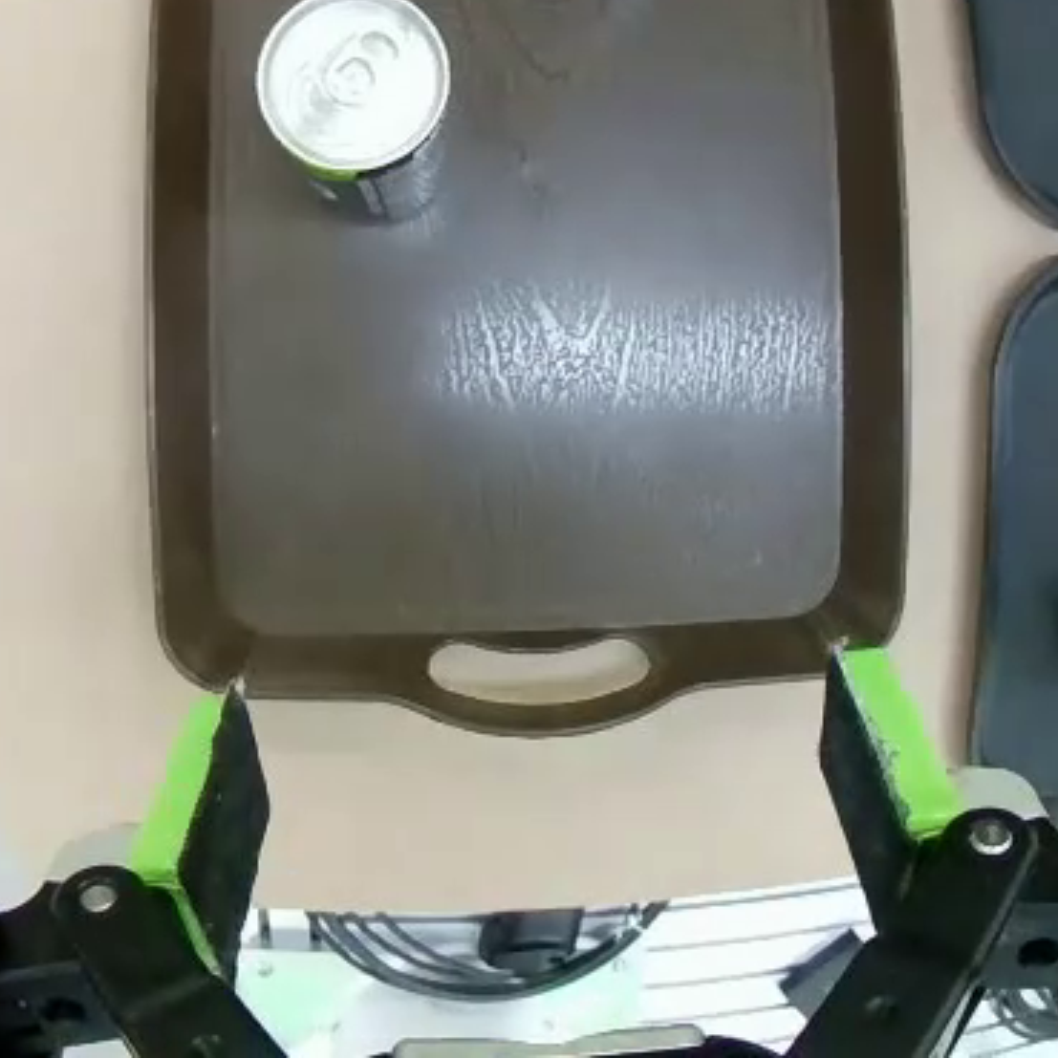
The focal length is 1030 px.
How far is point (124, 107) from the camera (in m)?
0.374
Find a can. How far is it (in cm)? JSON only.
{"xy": [351, 61], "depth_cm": 26.5}
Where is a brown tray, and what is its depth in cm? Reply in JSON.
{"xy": [580, 405], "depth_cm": 39.5}
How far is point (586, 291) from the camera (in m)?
0.392
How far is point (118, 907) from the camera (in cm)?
8.8
